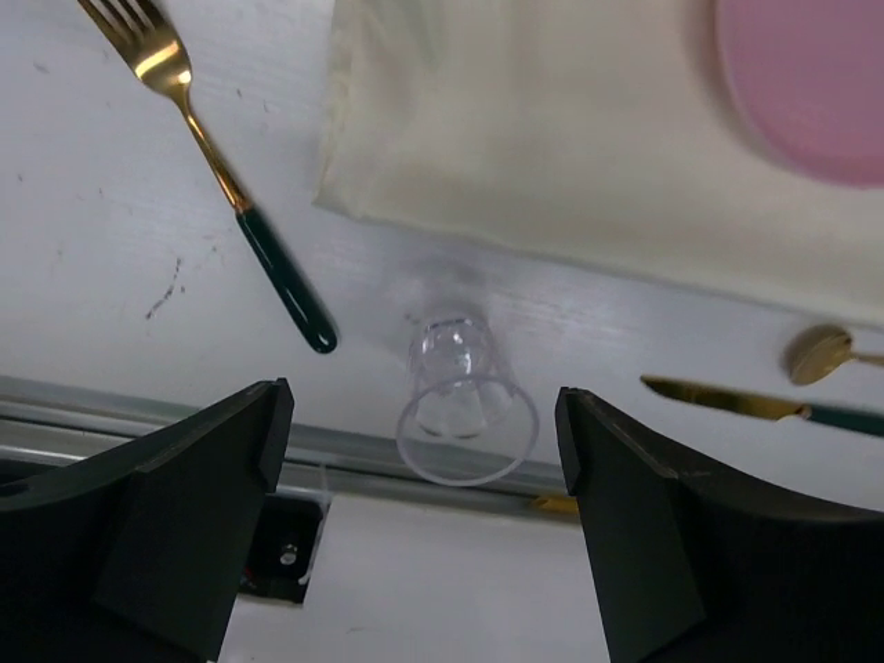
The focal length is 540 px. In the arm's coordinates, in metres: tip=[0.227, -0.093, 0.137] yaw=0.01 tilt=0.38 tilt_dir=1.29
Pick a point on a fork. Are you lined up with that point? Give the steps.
Fork: pixel (145, 40)
Spot straight below the gripper: (400, 236)
Gap right in the image: about -0.098 m
Gap up in the image: about 0.085 m
Image right, in the arm's axes = (cos(yaw), sin(yaw)) = (cos(0.01), sin(0.01)) = (1.000, 0.010)
Image up, in the arm's axes = (-sin(yaw), cos(yaw)) = (-0.010, 1.000)
Move = gap right * image right + gap up * image up = -0.098 * (1.000, 0.010) + 0.085 * (-0.010, 1.000) = (-0.099, 0.084) m
Goal = tip + move = (0.227, -0.093) + (-0.099, 0.084) = (0.128, -0.009) m
Distance to move = sqrt((-0.099)^2 + 0.084^2) = 0.130 m
Lined up (within 0.02 m)? 0.130 >= 0.02, so no
